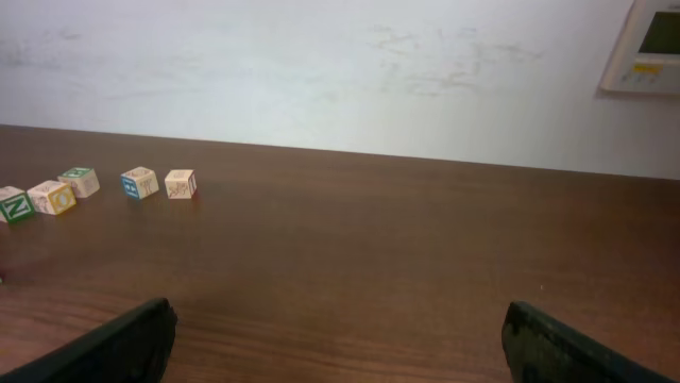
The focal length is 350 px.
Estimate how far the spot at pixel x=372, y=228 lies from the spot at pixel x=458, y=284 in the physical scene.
0.121 metres
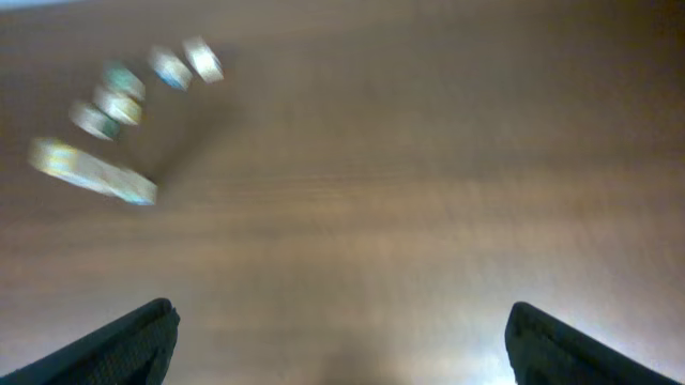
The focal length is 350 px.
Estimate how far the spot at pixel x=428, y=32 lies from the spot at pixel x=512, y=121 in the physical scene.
0.189 metres
